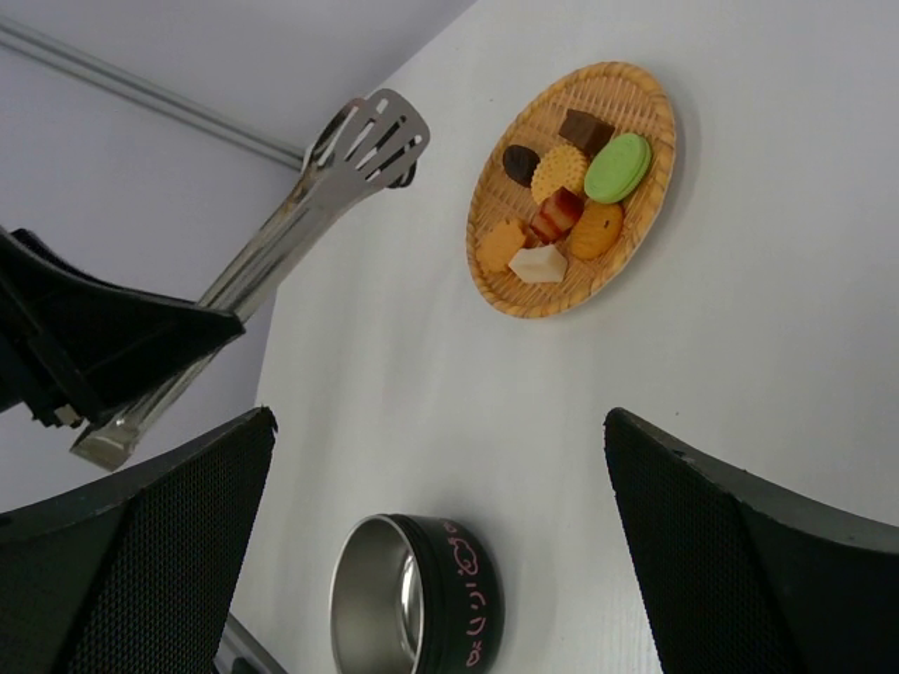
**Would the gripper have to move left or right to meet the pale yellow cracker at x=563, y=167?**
Right.

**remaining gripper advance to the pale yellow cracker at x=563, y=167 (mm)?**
About 253 millimetres.

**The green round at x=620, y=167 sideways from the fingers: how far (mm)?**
Close to 107 millimetres to the right.

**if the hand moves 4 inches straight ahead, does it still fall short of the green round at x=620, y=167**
yep

